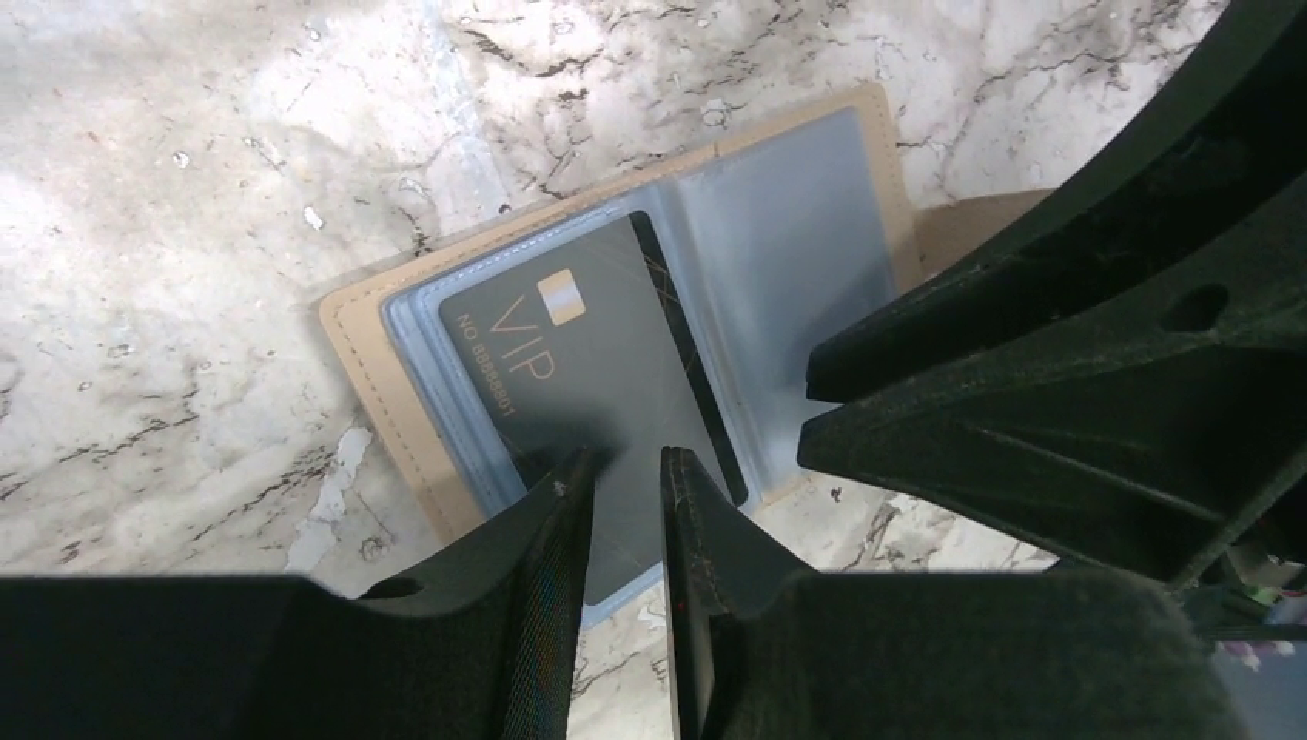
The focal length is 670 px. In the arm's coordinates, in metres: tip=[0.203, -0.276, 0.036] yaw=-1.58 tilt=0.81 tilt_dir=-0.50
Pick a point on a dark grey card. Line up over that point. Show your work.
Dark grey card: at (569, 330)
Going straight down, the gripper lands at: (602, 444)
Gap right in the picture ≈ -0.007 m
Gap up in the picture ≈ 0.029 m
Picture right, in the arm's axes = (cos(yaw), sin(yaw)) = (cos(-1.58), sin(-1.58)) = (-0.009, -1.000)
Picture up, in the arm's axes = (-sin(yaw), cos(yaw)) = (1.000, -0.009)
Move = gap right · picture right + gap up · picture up = -0.007 · (-0.009, -1.000) + 0.029 · (1.000, -0.009) = (0.029, 0.007) m
New position = tip + move = (0.203, -0.276) + (0.029, 0.007) = (0.232, -0.269) m
Distance to move = √(0.029² + 0.007²) = 0.030 m
Already lined up (within 0.02 m)? 0.030 ≥ 0.02, so no
